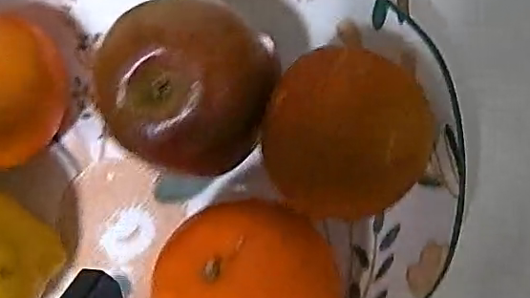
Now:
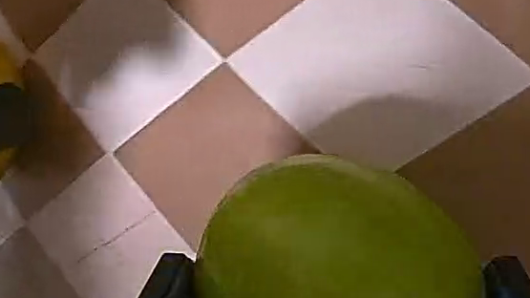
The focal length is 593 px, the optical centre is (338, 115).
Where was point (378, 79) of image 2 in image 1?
out of view
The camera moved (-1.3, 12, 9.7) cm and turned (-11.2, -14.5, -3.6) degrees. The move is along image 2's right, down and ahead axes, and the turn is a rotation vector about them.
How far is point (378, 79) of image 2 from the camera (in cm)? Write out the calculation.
In image 1: out of view, so can't triangulate
Depth by eye ~ 14.6 cm
